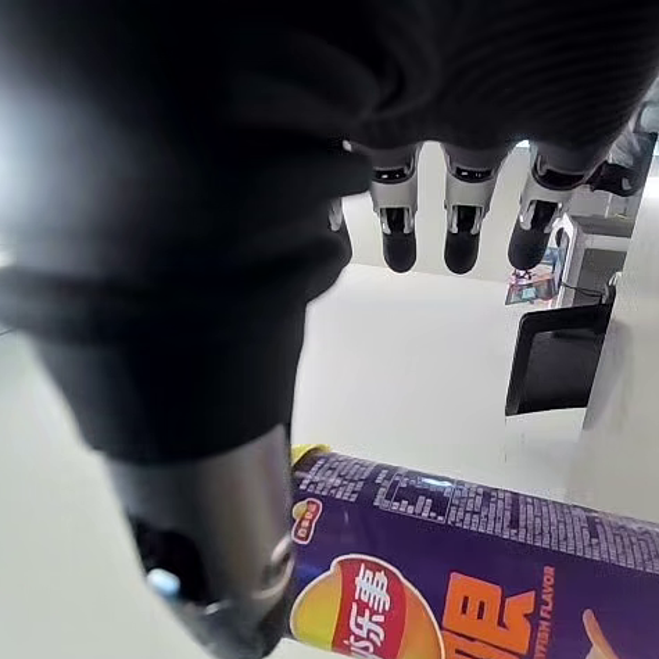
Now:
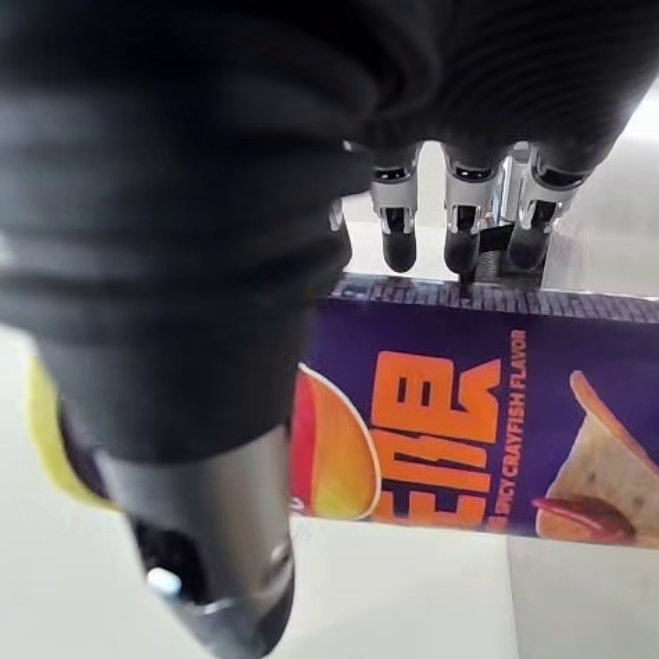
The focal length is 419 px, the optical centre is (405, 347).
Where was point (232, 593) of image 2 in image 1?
on the gripper
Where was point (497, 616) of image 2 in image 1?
out of view
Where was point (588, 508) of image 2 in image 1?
out of view
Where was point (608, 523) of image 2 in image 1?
out of view
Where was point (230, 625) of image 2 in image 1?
on the gripper
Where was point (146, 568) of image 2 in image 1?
on the gripper
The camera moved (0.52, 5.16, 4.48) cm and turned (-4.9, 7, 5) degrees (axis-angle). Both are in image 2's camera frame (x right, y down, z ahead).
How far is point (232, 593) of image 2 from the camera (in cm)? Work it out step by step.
Same point in image 1: it moves with the camera, so can't triangulate
Depth: about 6.5 cm
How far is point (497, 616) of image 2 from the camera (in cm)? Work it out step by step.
Same point in image 1: out of view, so can't triangulate
Depth: about 55.3 cm
